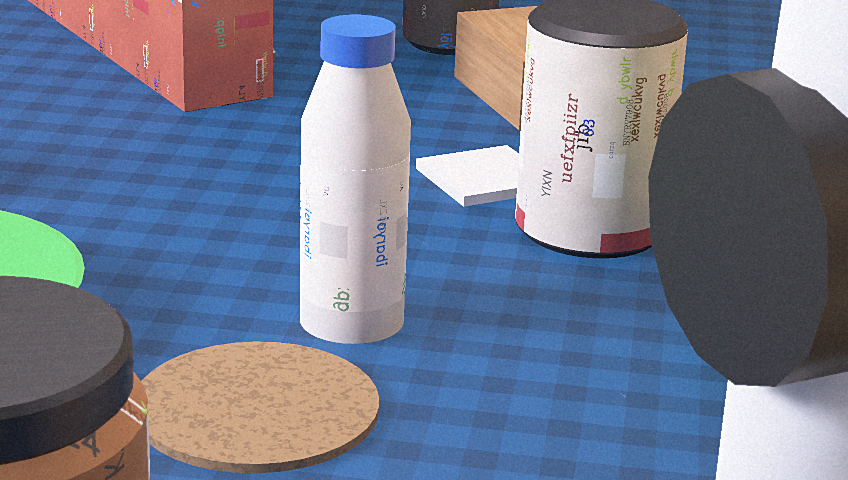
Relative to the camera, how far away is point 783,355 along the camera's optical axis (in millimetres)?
408

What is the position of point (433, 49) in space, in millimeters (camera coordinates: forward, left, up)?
(1086, -6, 119)

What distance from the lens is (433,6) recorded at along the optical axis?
107.3 cm

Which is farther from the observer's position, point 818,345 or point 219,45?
point 219,45

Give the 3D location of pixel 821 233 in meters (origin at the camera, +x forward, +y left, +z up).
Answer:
(0.388, -0.089, 0.001)

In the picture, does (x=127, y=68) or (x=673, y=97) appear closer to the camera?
(x=673, y=97)

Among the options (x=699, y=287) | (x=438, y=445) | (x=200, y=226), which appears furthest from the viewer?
(x=200, y=226)

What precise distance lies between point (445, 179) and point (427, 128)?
0.09 meters

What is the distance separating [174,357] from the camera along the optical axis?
71.6 cm

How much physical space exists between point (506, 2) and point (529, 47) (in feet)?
1.32

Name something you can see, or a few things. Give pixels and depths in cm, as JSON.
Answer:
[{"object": "tile", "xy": [474, 174], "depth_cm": 89.6}, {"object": "coaster", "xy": [258, 407], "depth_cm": 67.3}]

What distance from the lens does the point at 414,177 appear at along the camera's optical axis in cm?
90.4

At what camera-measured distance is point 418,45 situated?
1091 mm

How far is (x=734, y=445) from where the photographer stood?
456 mm

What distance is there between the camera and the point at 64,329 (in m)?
0.43

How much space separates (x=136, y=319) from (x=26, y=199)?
0.14 meters

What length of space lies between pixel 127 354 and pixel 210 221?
0.43 m

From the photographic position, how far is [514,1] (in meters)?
1.20
